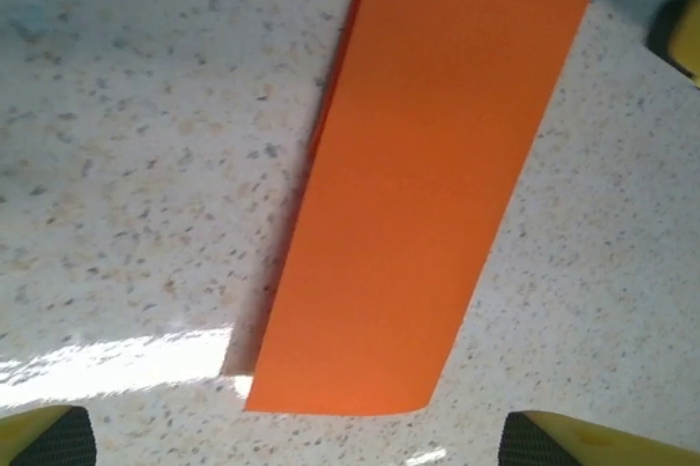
Query: how much the gripper must go left-right, up-down and front-back for touching the orange sheet @ [470, 7], in centimeters?
Result: Right 6.0cm, up 6.2cm, forward 13.4cm
